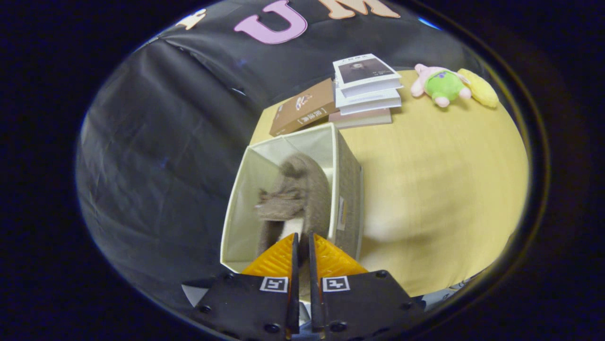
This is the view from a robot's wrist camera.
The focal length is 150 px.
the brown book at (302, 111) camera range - 46 centimeters
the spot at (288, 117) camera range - 51 centimeters
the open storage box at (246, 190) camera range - 31 centimeters
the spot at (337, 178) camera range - 18 centimeters
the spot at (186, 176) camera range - 56 centimeters
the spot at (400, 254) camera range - 22 centimeters
